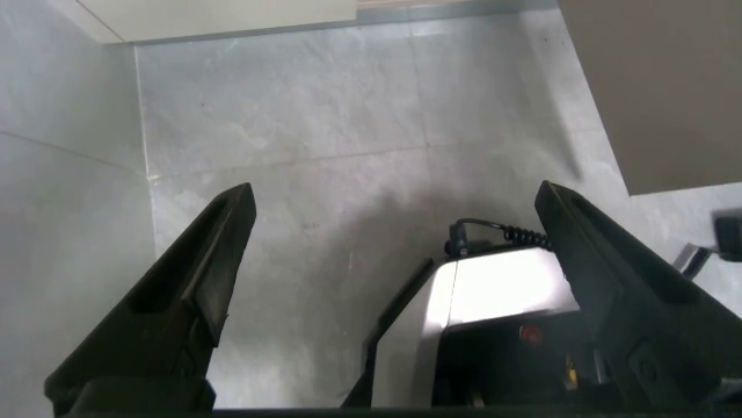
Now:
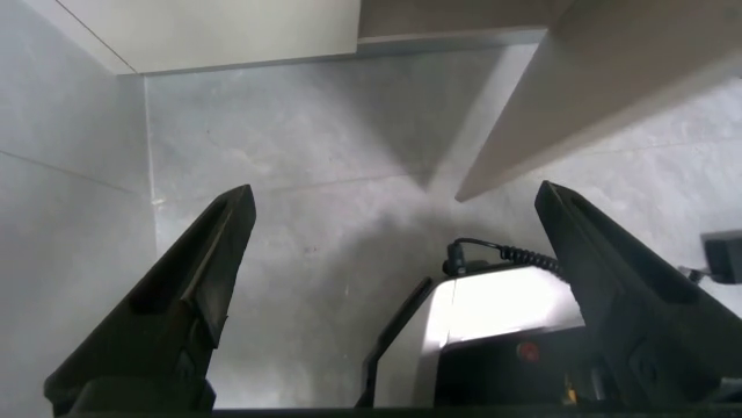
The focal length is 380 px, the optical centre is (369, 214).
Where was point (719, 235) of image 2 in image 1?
[730, 212]
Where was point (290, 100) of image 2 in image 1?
[287, 71]
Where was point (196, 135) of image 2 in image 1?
[190, 108]
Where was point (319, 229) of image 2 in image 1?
[318, 205]
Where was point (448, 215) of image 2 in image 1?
[450, 191]
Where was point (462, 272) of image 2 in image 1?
[464, 253]
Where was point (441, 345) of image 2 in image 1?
[442, 327]
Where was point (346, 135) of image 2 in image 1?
[345, 107]
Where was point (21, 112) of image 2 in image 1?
[0, 83]
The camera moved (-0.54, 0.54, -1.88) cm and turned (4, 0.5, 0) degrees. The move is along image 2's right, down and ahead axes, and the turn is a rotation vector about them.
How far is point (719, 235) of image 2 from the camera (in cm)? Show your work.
Same point in image 1: (730, 212)
Lens distortion: small
Without the rotation = (730, 212) rotated by (-4, -0.5, 0) degrees = (724, 238)
Parallax in x = 724 - 719 = 5 px, too small to triangulate
Depth by eye ≈ 84.6 cm
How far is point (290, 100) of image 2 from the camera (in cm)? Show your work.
Same point in image 1: (287, 71)
Lens distortion: small
Without the rotation = (287, 71) rotated by (-4, -0.5, 0) degrees = (285, 100)
Parallax in x = 285 - 290 = -5 px, too small to triangulate
Depth by eye ≈ 80.5 cm
